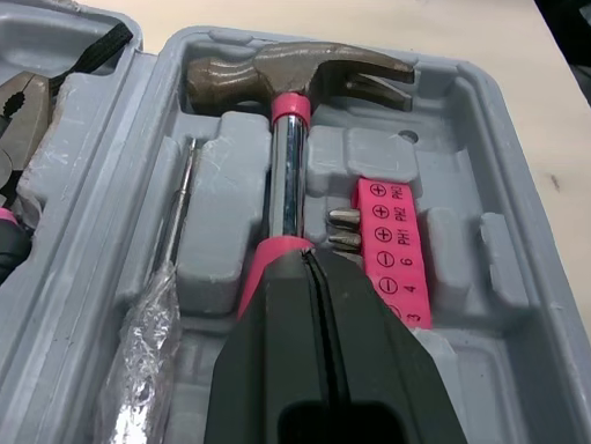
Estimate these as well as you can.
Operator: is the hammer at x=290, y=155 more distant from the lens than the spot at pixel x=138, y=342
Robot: yes
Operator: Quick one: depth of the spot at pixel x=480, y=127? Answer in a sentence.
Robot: From where the picture was taken, the spot at pixel x=480, y=127 is about 15.7 cm away.
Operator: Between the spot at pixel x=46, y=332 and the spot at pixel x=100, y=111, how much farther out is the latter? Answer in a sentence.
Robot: The depth of the spot at pixel x=100, y=111 minus the depth of the spot at pixel x=46, y=332 comes out to 4.2 cm.
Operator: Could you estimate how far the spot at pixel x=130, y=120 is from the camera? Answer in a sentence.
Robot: The spot at pixel x=130, y=120 lies at roughly 13.6 cm from the camera.
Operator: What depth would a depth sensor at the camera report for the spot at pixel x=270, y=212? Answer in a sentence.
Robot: The spot at pixel x=270, y=212 appears at a camera distance of 12.9 cm.
